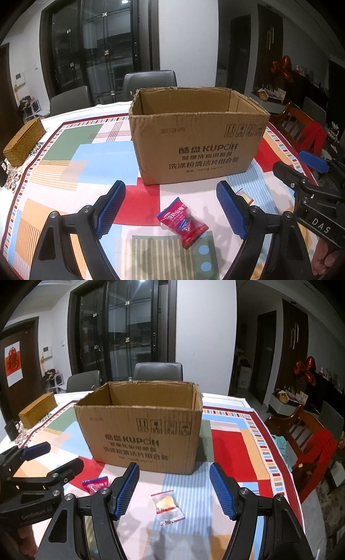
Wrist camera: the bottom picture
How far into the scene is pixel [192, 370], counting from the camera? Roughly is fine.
The distance between the lens and pixel [192, 370] is 127 centimetres.
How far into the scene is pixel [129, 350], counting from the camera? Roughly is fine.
The distance between the lens and pixel [129, 350] is 133 centimetres.
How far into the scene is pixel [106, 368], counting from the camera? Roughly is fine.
The distance between the lens and pixel [106, 368] is 148 centimetres.
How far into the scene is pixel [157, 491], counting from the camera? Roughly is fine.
The distance between the lens and pixel [157, 491] is 23 centimetres.
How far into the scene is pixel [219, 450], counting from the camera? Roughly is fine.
The distance between the lens and pixel [219, 450] is 33 centimetres.
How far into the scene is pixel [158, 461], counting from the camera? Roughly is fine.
The distance between the lens and pixel [158, 461] is 24 centimetres.
